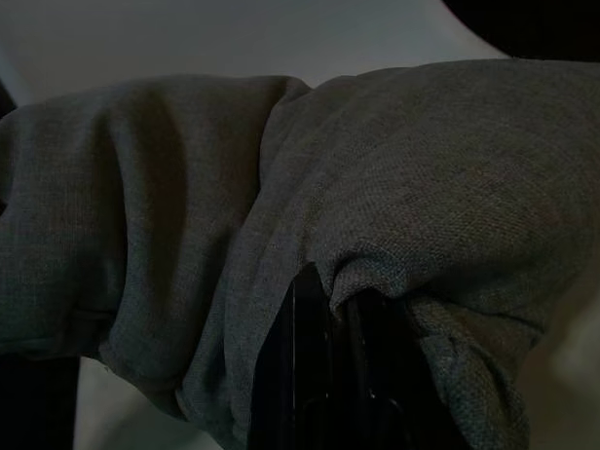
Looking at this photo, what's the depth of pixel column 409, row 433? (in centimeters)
About 5.9 cm.
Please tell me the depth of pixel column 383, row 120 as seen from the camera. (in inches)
About 5.0 in.
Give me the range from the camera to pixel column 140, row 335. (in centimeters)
About 13.5 cm.
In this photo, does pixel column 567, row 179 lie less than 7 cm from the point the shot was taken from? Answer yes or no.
No.
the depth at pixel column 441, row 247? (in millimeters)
About 82 mm.
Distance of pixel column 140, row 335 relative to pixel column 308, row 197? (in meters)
About 0.076 m.
